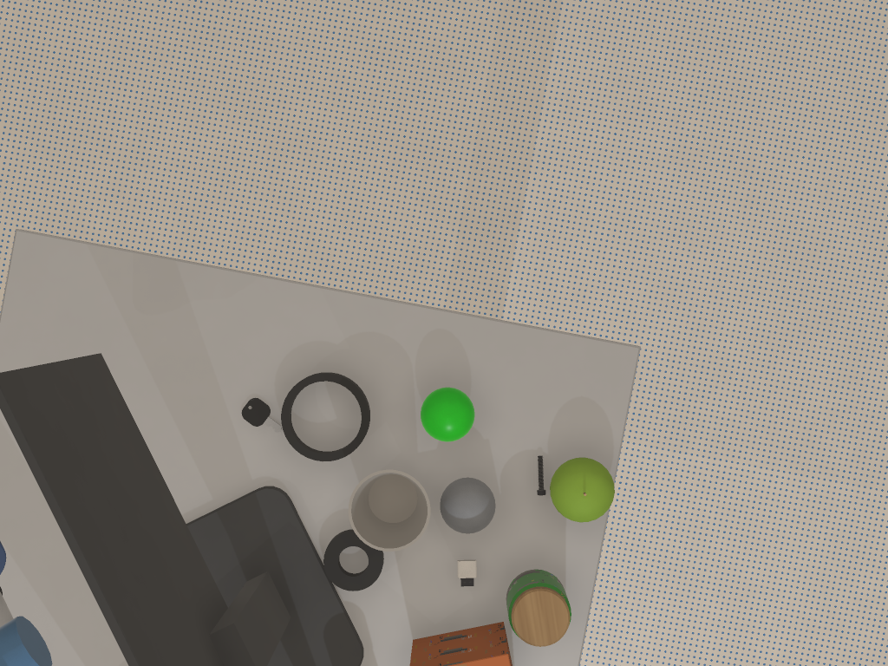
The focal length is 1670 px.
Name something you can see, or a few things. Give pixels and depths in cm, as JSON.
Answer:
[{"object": "ball", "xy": [447, 414], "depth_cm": 171.4}, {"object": "key", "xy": [259, 414], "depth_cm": 176.9}]

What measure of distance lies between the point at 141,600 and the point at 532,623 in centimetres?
47.1

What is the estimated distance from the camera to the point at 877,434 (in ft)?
8.561

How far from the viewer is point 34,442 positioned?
4.147 feet

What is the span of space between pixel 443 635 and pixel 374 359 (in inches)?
11.82

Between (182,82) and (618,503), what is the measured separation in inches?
37.15

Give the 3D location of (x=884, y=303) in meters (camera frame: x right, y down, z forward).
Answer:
(0.686, -0.047, 2.603)

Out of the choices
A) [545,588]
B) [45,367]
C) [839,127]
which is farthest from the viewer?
[839,127]

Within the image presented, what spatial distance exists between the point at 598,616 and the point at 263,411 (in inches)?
40.22

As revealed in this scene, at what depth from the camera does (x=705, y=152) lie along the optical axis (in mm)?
2599

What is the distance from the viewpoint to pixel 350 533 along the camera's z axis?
1.756 m

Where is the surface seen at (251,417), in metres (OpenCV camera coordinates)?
(-0.204, 0.089, 1.769)

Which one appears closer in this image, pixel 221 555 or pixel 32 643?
pixel 32 643

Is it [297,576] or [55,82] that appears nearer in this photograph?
[297,576]

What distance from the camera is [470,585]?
69.67 inches

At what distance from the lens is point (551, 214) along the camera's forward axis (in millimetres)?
2603

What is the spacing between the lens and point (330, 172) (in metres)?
2.604

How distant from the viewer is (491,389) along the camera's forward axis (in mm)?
1770
